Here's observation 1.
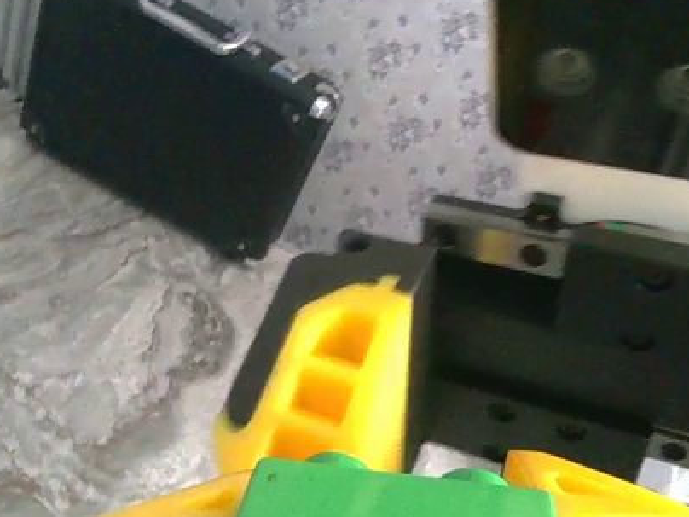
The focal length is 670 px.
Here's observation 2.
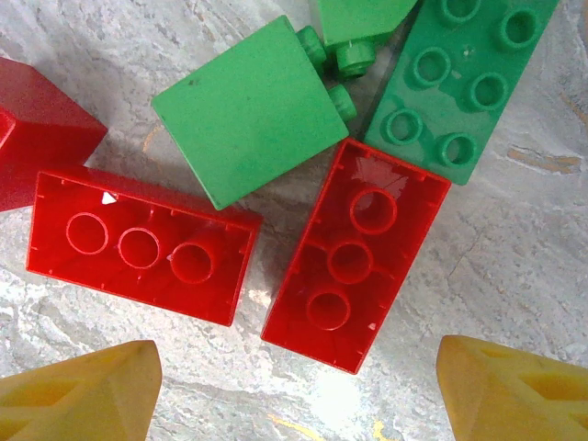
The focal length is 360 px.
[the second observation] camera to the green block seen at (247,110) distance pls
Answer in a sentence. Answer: The green block seen at (247,110) appears at a camera distance of 87 mm.
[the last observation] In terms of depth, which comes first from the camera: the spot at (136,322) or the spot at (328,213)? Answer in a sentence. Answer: Weighing the spot at (136,322) against the spot at (328,213) for camera distance, the nearer is the spot at (328,213).
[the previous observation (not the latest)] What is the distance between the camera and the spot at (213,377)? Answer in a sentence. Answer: In camera coordinates, the spot at (213,377) has a depth of 599 mm.
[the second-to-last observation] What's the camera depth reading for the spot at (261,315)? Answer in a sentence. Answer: The depth of the spot at (261,315) is 684 mm.
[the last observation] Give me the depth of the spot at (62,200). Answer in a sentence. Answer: The distance between the lens and the spot at (62,200) is 104 mm.
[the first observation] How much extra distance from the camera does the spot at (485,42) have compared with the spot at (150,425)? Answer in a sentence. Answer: Relative to the camera, the spot at (485,42) is deeper than the spot at (150,425) by 155 mm.
